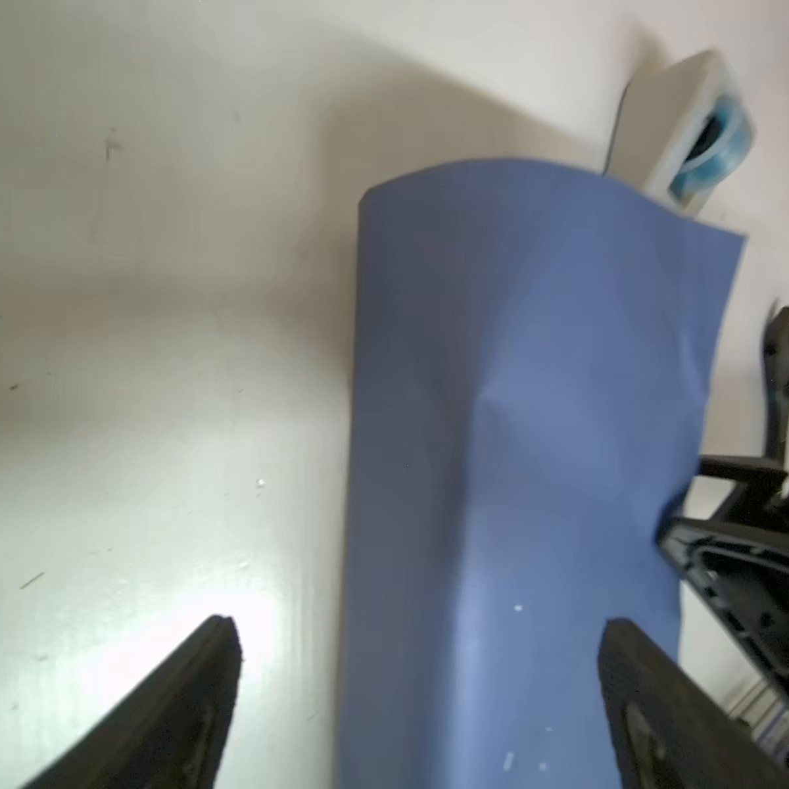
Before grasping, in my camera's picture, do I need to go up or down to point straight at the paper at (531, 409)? Up
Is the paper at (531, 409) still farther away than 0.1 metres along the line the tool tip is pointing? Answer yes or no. No
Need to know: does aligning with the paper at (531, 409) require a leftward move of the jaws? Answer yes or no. No
